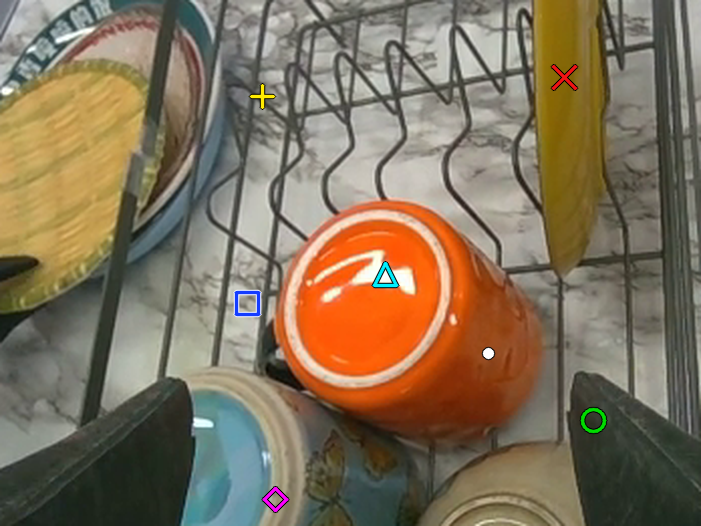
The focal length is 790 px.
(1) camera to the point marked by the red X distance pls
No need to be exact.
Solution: 26 centimetres
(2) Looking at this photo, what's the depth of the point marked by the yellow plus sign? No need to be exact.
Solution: 52 centimetres
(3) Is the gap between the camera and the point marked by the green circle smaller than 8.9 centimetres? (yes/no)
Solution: No
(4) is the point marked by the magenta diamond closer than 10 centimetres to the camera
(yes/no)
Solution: No
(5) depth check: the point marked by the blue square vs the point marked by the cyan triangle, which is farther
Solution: The point marked by the blue square
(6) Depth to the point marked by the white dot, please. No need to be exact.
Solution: 30 centimetres
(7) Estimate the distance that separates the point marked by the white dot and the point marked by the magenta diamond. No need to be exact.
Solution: 10 centimetres
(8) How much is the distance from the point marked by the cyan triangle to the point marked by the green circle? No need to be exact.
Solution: 17 centimetres
